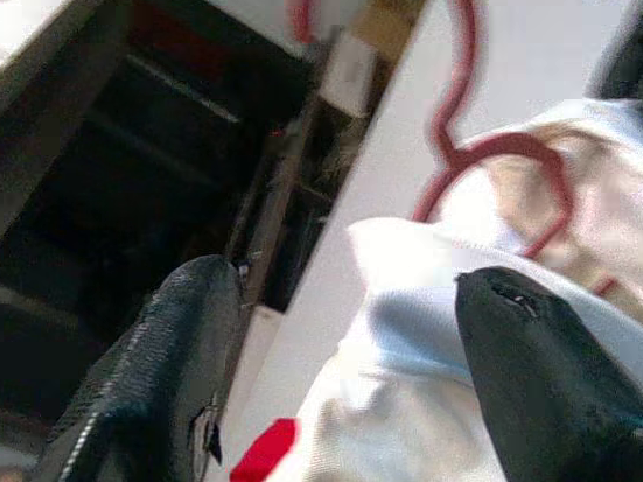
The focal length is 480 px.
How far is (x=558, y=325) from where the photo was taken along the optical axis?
0.241 ft

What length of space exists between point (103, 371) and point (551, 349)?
0.063 m

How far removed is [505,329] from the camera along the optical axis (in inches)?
3.13

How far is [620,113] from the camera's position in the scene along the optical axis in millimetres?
167

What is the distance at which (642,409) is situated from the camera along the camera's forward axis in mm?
60

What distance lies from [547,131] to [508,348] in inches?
5.25

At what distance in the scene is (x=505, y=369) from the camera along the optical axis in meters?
0.079

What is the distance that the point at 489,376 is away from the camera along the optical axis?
0.086 meters

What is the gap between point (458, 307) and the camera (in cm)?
10.4

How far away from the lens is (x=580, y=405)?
0.207 ft

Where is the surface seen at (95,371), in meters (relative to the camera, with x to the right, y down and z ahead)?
(-0.030, 0.017, 0.061)

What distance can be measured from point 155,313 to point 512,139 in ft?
0.505

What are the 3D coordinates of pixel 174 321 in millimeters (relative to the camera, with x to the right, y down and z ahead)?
(-22, 12, 69)

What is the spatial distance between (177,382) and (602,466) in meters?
0.054

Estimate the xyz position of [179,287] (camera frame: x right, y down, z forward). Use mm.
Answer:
(-24, 8, 80)

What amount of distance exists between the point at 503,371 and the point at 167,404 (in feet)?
0.179

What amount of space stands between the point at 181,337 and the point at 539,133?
168 millimetres

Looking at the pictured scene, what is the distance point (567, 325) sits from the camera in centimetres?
7.3
